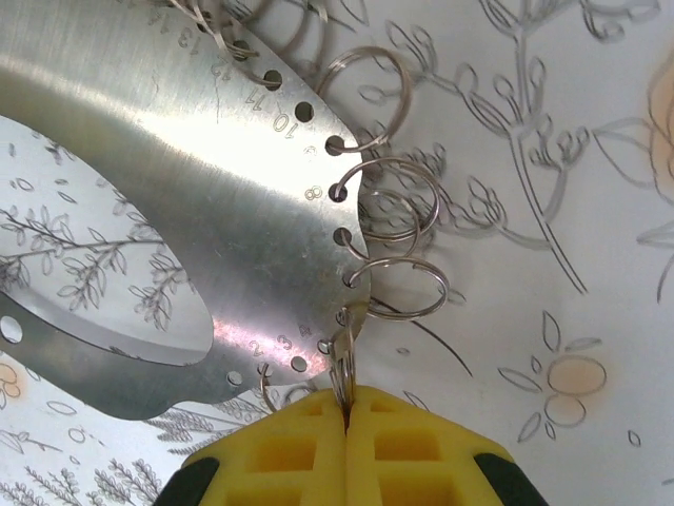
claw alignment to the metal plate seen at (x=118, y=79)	5.3 centimetres to the left, then 6.8 centimetres up
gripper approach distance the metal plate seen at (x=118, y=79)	3.4 centimetres
